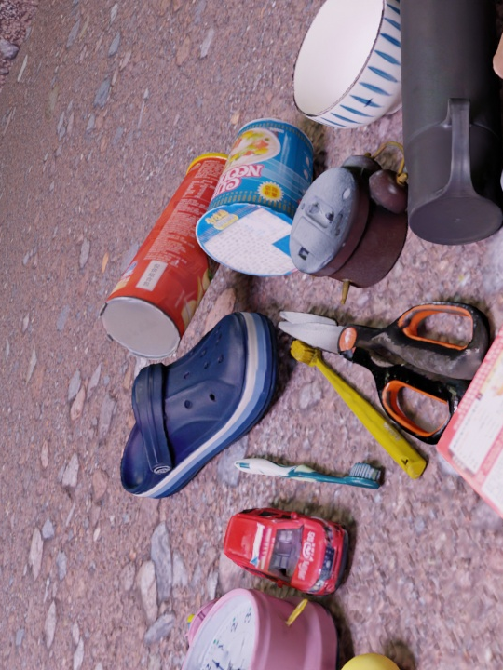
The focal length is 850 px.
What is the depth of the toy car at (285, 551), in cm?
59.9
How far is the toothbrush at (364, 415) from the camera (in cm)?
60.6
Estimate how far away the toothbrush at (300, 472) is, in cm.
63.5
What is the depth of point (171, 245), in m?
0.72
